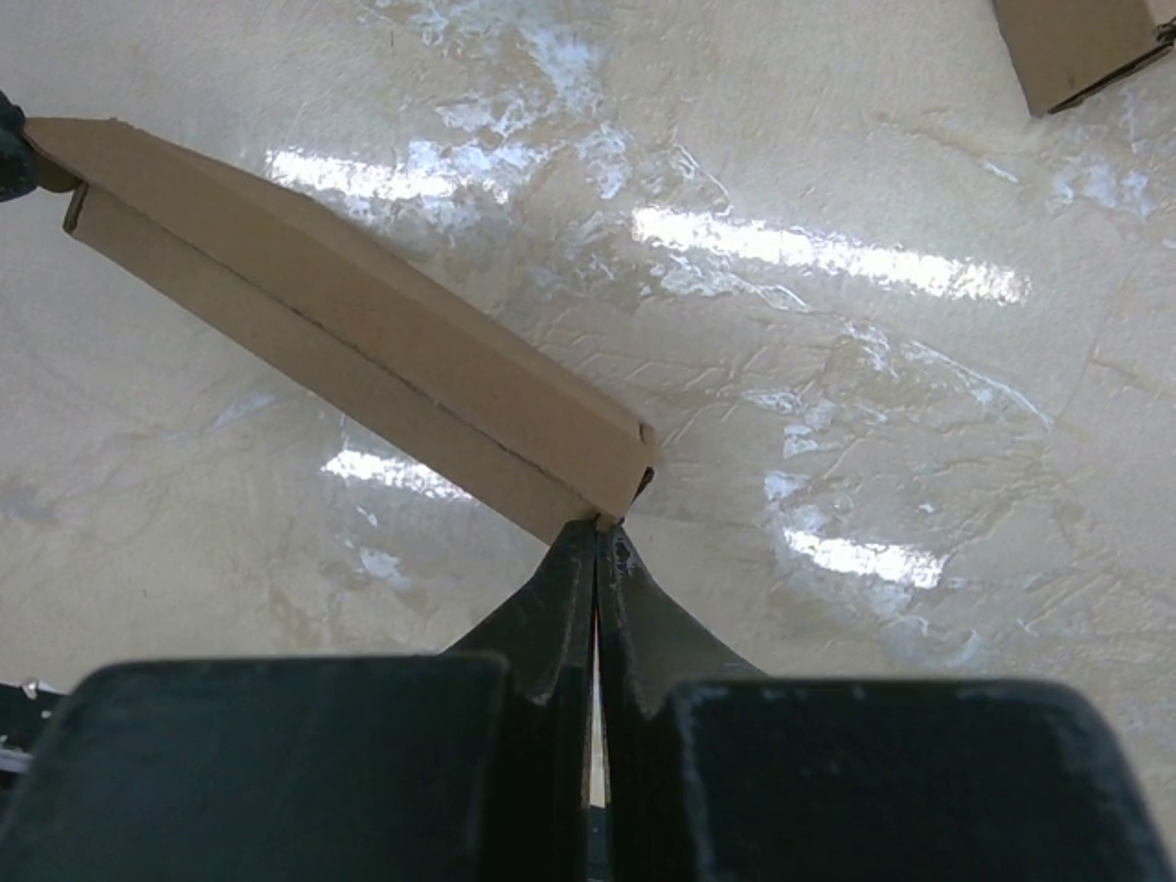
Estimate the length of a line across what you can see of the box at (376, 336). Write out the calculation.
Real size ≈ 13.3 cm
Edge pixels: (42, 120), (631, 502)
Size in the image = √((631 − 42)² + (502 − 120)²) = 702 px
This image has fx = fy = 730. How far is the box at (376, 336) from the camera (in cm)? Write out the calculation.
Depth = focal length × real size / size in the image = 730 × 13.3 / 702 = 13.8 cm
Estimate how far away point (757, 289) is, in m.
0.22
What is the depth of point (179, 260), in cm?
14.7
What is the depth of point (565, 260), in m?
0.22
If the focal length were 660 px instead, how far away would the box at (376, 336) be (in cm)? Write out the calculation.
Depth = focal length × real size / size in the image = 660 × 13.3 / 702 = 12.5 cm
